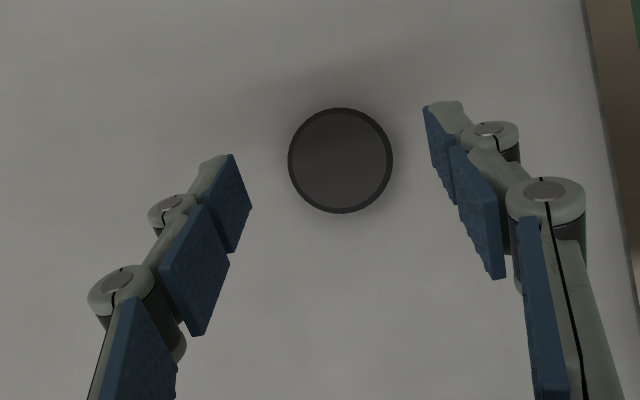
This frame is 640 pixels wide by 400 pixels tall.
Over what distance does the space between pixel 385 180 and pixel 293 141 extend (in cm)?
4.7

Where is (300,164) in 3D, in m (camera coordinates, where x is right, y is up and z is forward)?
(-0.009, 0.017, 0.229)

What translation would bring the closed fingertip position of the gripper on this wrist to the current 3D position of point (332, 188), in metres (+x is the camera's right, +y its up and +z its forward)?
(0.002, -0.001, 0.058)

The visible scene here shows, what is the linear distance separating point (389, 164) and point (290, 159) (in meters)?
0.046

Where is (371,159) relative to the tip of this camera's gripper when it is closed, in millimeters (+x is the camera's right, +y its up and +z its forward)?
(19, 12, 54)

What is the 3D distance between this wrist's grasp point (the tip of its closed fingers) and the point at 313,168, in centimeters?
6.0

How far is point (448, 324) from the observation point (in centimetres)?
24.4

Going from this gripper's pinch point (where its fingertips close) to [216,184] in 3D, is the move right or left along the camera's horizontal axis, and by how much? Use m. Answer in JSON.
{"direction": "left", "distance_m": 0.039}

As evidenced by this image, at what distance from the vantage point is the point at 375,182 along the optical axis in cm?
22.5

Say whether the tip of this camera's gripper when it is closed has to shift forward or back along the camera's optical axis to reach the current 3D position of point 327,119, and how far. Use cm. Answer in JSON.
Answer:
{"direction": "forward", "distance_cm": 5.6}

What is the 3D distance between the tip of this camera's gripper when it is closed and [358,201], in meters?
0.059

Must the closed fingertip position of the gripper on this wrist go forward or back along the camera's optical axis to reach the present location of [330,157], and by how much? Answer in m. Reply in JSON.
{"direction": "forward", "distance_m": 0.057}

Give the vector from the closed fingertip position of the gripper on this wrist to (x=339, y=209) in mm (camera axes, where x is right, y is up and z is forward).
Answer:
(5, -11, 59)

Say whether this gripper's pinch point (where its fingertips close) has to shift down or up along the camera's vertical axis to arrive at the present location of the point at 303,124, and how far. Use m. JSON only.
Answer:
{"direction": "up", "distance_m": 0.029}

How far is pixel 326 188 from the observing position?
22.9 cm

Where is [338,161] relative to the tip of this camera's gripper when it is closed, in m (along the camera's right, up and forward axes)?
(0.004, 0.011, 0.057)

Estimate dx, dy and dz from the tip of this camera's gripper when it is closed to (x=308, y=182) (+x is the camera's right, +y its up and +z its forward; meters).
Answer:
(-0.010, 0.002, 0.060)

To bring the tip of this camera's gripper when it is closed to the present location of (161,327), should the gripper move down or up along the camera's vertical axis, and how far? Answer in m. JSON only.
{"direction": "down", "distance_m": 0.039}

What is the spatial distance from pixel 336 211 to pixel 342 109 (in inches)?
1.88

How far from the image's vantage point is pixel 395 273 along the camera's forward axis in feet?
0.804
